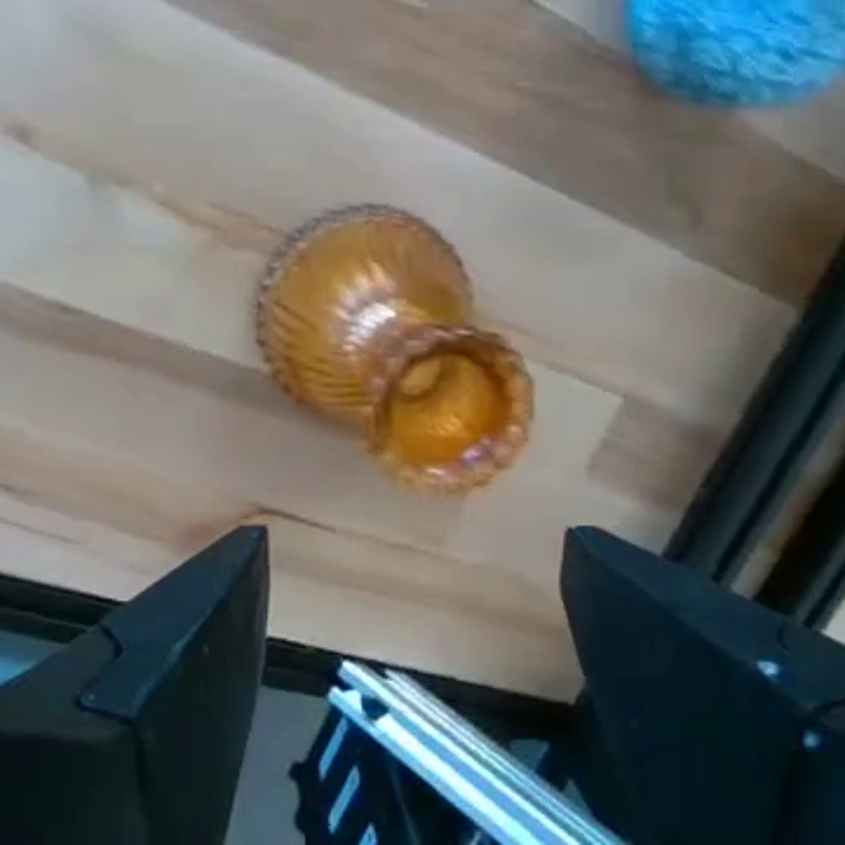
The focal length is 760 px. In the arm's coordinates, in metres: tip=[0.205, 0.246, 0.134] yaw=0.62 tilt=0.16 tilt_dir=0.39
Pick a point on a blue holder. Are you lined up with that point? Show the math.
Blue holder: at (756, 43)
Where the gripper would land: (358, 401)
Gap right in the image ~ 0.112 m
Gap up in the image ~ 0.076 m
Image right, in the arm's axes = (cos(yaw), sin(yaw)) = (cos(0.62), sin(0.62)) = (0.814, 0.581)
Image up, in the arm's axes = (-sin(yaw), cos(yaw)) = (-0.581, 0.814)
Move = gap right * image right + gap up * image up = 0.112 * (0.814, 0.581) + 0.076 * (-0.581, 0.814) = (0.047, 0.127) m
New position = tip + move = (0.205, 0.246) + (0.047, 0.127) = (0.252, 0.373) m
Distance to move = sqrt(0.047**2 + 0.127**2) = 0.135 m
Lined up (within 0.02 m)? 0.135 >= 0.02, so no
